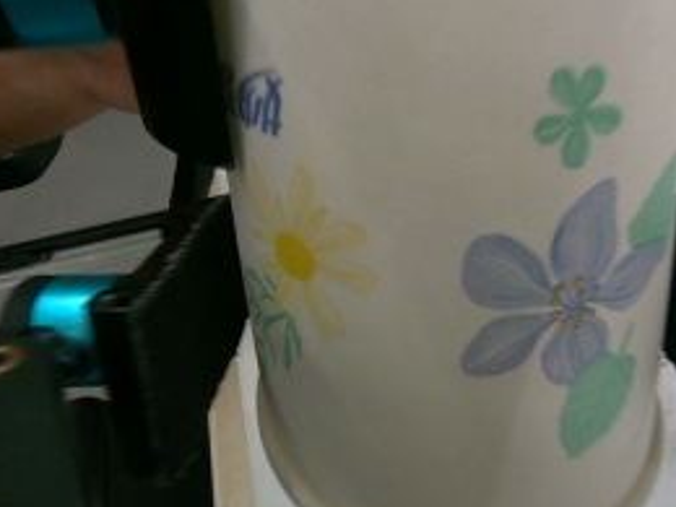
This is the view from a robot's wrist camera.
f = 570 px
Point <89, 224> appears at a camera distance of 1.459 meters.
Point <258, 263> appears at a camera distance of 0.082 meters.
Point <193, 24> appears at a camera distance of 0.075 meters.
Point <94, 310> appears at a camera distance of 0.076 meters.
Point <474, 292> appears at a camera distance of 0.067 meters.
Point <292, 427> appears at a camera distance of 0.088 meters.
